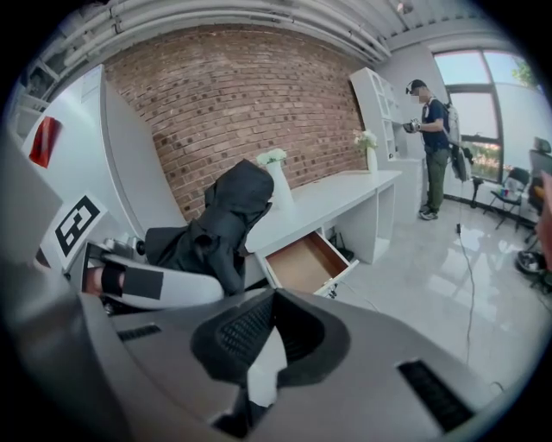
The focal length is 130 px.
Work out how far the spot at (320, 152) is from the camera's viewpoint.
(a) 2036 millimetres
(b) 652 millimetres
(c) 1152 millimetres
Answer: (c)
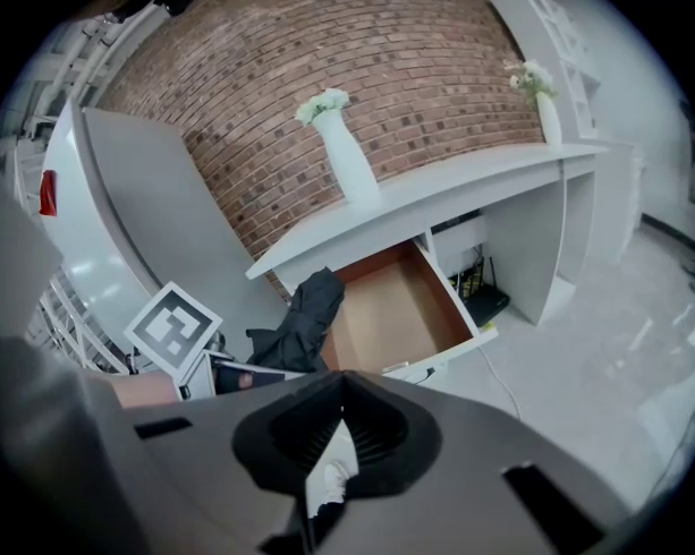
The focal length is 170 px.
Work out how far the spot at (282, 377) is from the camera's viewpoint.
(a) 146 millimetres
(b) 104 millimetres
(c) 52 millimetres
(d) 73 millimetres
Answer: (a)
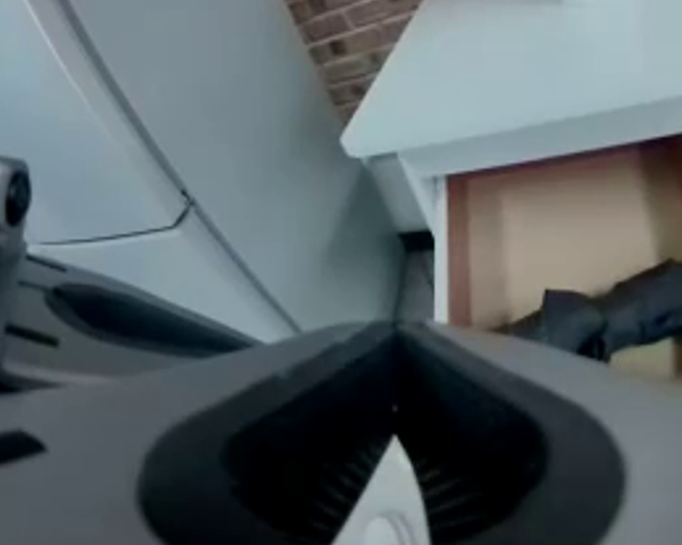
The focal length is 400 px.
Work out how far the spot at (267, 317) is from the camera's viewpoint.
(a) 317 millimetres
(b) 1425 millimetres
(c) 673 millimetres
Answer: (c)
